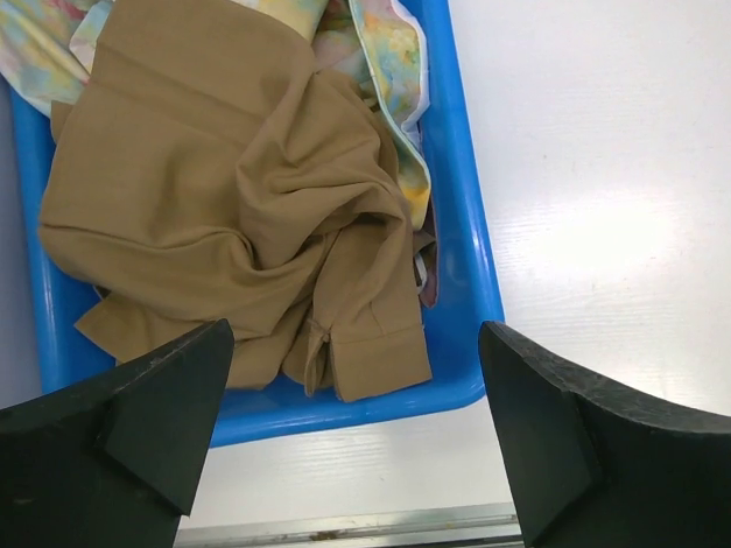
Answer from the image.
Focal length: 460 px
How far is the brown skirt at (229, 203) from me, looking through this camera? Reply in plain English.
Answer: That's 11.7 in.
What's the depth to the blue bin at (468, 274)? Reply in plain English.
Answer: About 12.1 in from the camera.
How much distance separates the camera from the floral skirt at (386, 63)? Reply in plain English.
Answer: About 11.9 in.
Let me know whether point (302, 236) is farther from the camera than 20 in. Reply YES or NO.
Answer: NO
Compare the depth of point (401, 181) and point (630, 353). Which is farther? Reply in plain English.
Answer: Point (630, 353), I'd say.
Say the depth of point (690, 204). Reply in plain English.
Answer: 16.6 in.
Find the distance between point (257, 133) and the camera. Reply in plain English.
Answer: I'd estimate 11.6 in.
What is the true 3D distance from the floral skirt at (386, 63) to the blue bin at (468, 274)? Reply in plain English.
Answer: That's roughly 5.9 in.
